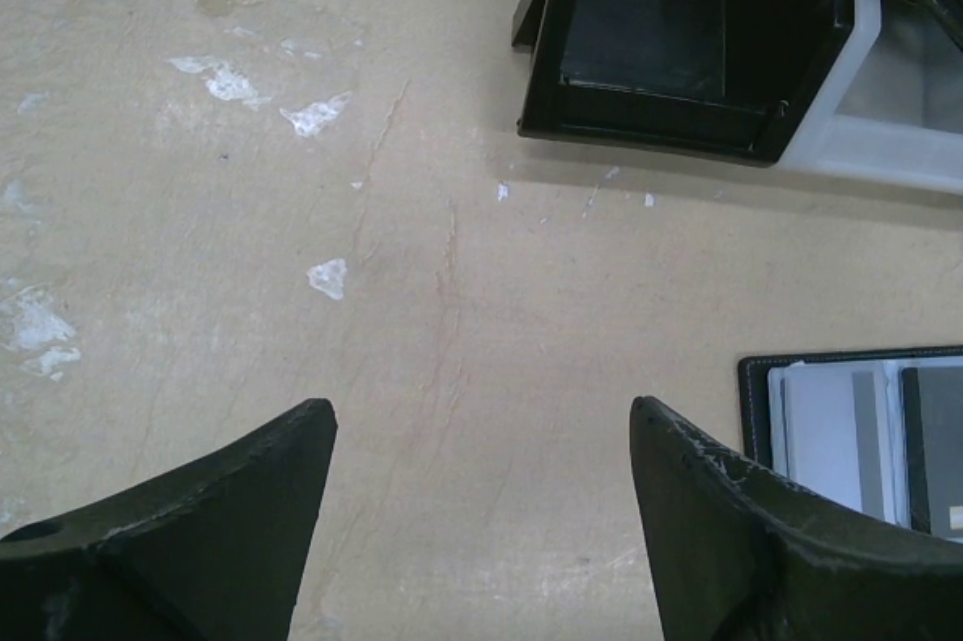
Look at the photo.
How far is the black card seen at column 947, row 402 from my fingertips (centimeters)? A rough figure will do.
Something like 28 centimeters.
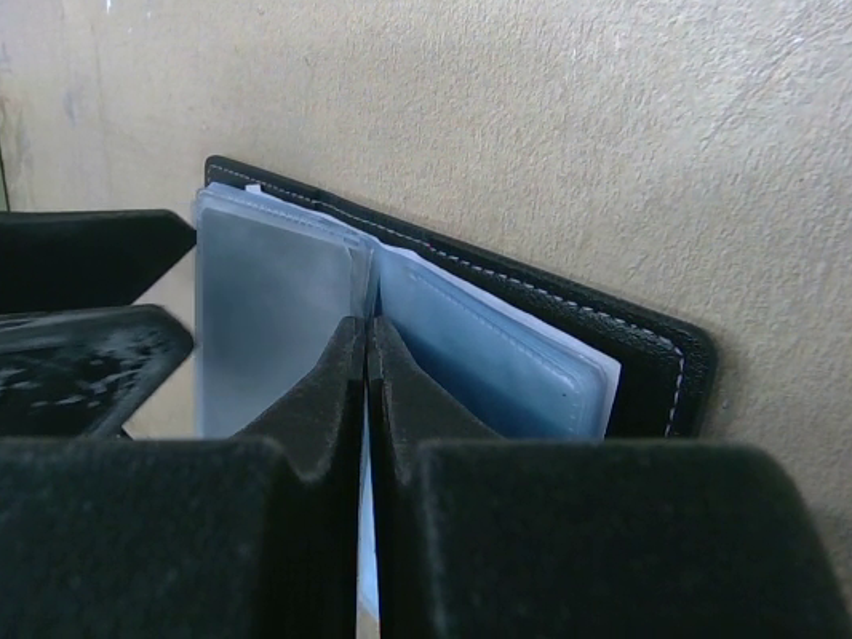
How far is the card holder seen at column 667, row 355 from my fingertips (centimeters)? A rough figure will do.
Something like 7 centimeters.
